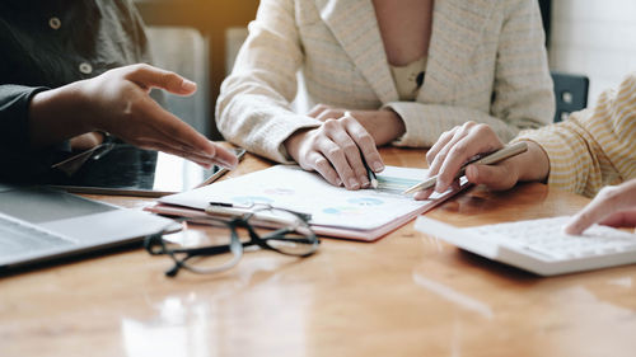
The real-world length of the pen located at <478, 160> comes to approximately 0.144 m.
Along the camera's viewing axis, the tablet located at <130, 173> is 1.106 m out.
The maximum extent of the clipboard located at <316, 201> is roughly 0.323 m.
